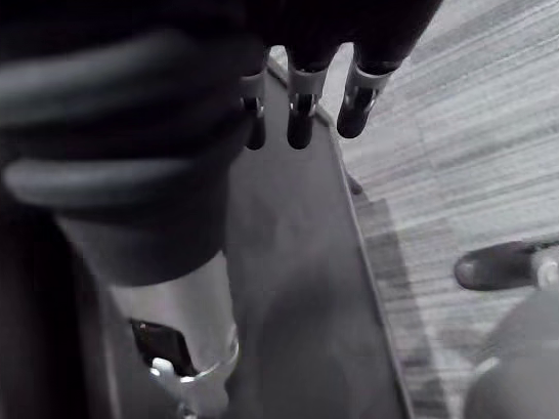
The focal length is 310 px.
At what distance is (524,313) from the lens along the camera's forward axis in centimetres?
17.8

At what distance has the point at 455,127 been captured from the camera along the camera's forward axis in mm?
618

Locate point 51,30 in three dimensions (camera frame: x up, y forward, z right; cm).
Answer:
(2.3, 3.7, -2.9)

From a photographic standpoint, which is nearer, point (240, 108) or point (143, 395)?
point (240, 108)

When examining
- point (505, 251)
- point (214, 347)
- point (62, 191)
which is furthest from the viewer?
point (505, 251)

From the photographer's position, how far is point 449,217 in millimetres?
603

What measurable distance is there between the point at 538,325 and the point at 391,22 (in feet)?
0.528

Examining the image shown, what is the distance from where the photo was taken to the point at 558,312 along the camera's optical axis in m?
0.160

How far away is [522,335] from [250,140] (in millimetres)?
163

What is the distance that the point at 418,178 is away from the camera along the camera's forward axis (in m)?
0.638

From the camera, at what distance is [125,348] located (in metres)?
0.103

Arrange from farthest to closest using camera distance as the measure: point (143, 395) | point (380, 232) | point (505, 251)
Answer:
1. point (380, 232)
2. point (505, 251)
3. point (143, 395)

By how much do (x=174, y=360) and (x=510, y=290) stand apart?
0.636 meters

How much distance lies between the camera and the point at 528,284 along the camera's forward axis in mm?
528

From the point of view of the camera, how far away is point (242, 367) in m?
0.166

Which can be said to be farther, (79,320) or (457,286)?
(457,286)

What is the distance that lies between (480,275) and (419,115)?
0.324m

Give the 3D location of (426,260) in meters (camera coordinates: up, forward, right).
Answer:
(-0.098, 0.612, 0.279)

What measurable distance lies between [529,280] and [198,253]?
0.631 metres

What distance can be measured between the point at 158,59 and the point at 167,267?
0.038 m

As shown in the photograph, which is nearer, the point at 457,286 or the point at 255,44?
the point at 255,44

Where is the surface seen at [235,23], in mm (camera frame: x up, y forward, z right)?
(29, 48, -7)

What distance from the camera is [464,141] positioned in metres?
0.607
